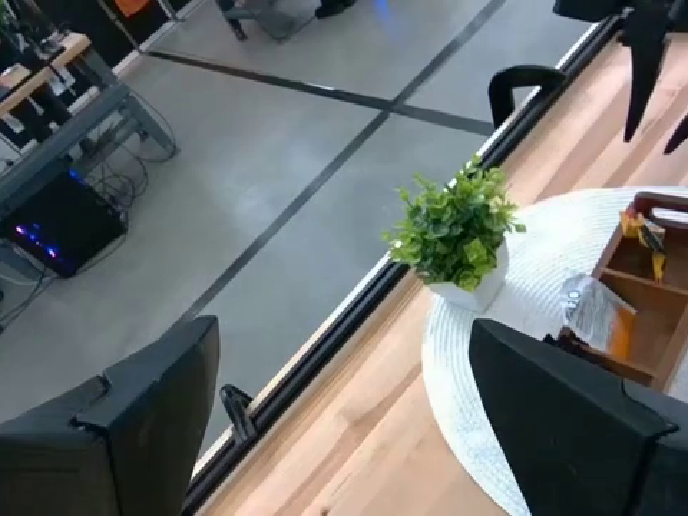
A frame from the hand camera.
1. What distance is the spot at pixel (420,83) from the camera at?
244 cm
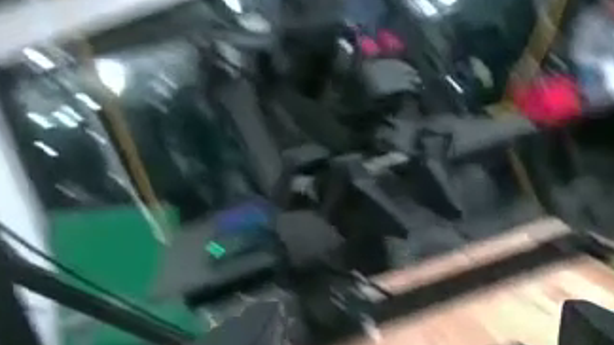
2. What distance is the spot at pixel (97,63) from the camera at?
359 cm
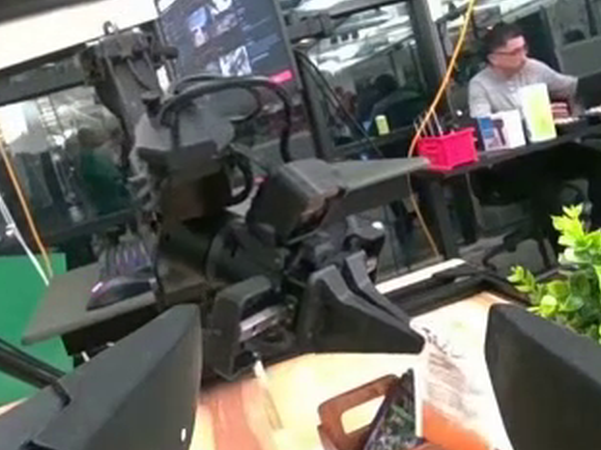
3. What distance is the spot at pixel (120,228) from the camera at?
352 cm
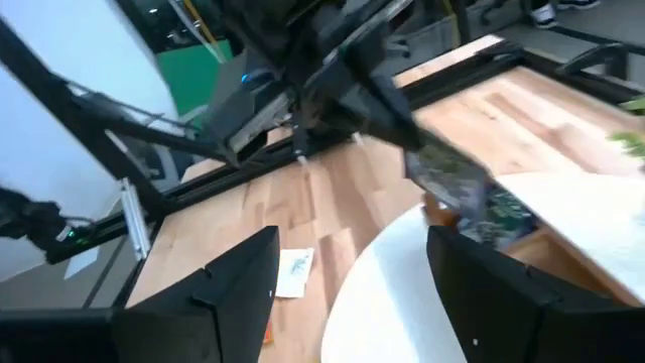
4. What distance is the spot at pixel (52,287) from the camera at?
228 cm
